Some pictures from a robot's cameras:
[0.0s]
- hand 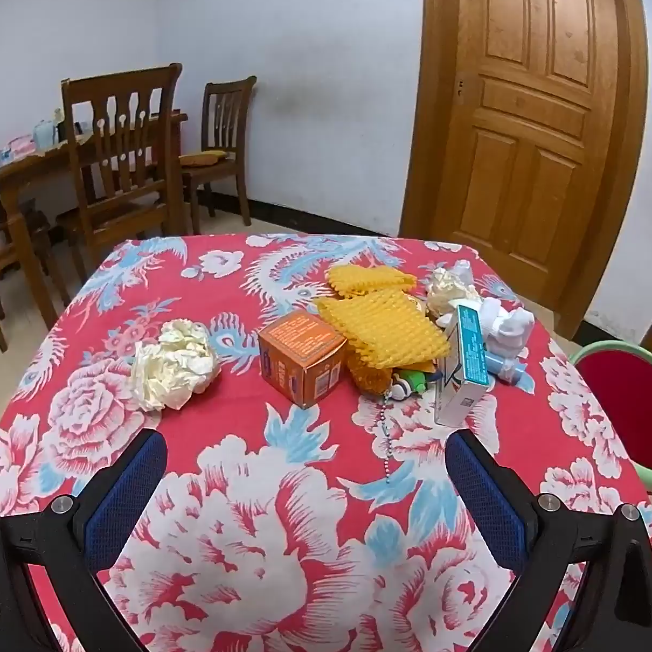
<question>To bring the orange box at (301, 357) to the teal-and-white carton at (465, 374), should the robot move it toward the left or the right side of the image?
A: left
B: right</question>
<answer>B</answer>
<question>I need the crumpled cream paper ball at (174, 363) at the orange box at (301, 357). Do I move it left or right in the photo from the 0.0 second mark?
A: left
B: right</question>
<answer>B</answer>
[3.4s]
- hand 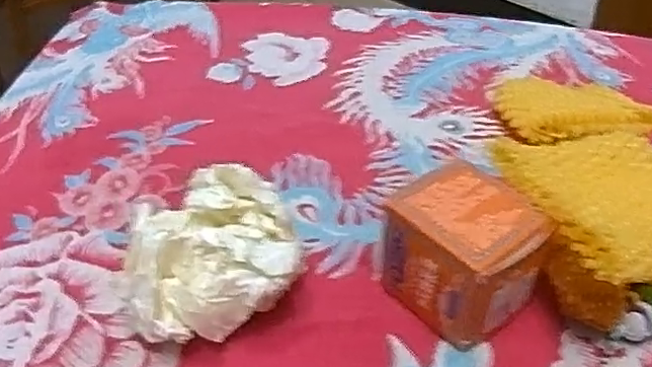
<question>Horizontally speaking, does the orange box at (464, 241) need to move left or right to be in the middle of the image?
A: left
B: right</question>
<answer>A</answer>
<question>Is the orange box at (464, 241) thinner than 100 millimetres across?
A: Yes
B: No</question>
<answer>A</answer>
